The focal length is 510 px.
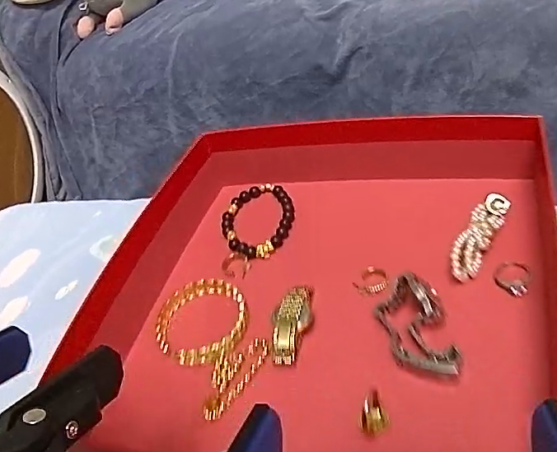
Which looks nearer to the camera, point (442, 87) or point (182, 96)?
point (442, 87)

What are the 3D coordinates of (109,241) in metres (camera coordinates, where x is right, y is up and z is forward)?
(-0.136, -0.010, 0.390)

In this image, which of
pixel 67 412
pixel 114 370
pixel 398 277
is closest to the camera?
pixel 67 412

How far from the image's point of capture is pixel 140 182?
1.060 m

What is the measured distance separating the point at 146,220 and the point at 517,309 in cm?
22.5

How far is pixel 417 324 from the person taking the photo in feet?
0.783

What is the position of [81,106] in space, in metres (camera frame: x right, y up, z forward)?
(-0.440, 0.262, 1.036)

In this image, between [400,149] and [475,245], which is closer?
[475,245]

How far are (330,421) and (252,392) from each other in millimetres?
46

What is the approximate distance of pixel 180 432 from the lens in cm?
24.0

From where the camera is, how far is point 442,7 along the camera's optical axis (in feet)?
2.146

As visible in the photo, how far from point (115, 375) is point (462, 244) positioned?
19.2 cm

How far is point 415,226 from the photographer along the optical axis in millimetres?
302

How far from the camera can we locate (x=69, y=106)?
3.453 ft

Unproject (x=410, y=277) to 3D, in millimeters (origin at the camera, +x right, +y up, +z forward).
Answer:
(65, -25, 245)

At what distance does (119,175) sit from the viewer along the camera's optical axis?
108.0 cm

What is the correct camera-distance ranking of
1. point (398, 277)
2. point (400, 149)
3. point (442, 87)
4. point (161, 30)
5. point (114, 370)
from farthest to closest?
1. point (161, 30)
2. point (442, 87)
3. point (400, 149)
4. point (398, 277)
5. point (114, 370)

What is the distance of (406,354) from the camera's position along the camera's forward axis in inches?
8.95

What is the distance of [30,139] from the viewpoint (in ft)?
3.600

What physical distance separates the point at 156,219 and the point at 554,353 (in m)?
0.246

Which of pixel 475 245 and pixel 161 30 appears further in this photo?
pixel 161 30

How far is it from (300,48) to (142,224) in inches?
21.56

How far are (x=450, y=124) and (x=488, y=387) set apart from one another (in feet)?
0.557
